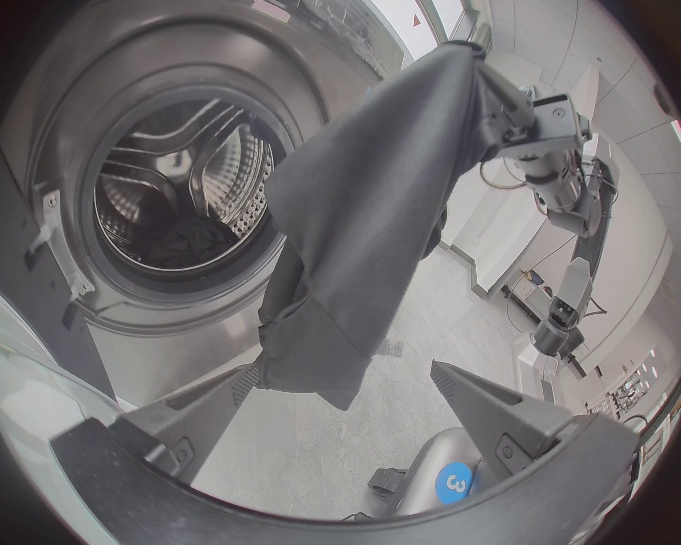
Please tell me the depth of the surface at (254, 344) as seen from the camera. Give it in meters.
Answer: Around 0.524 m
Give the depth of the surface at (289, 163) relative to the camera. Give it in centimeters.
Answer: Around 10.5 cm
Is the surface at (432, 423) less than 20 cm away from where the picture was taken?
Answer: No
